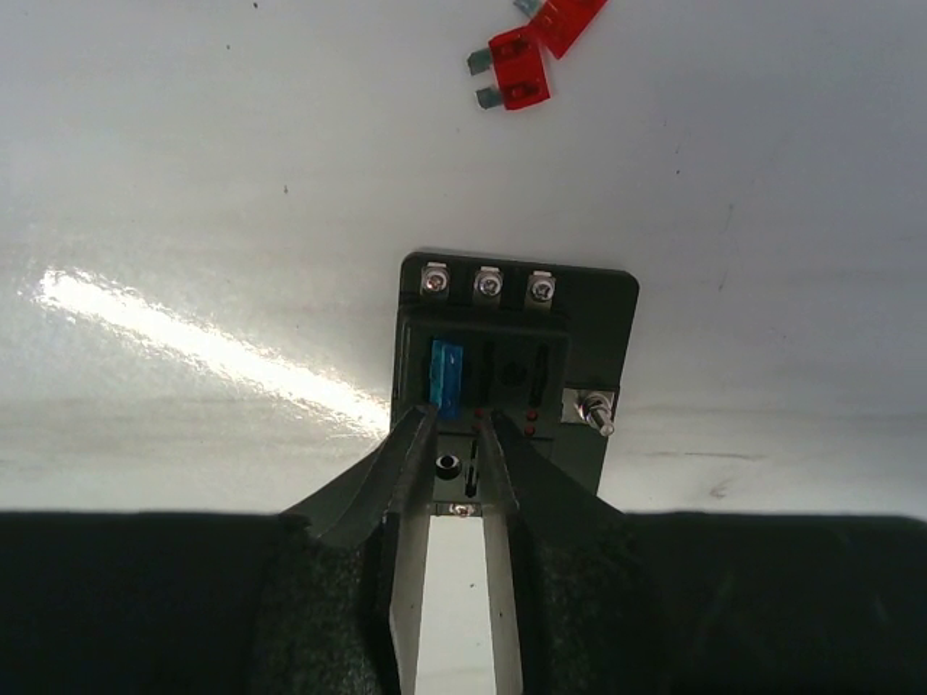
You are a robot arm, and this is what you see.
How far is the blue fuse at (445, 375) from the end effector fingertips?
About 13 millimetres straight-line.
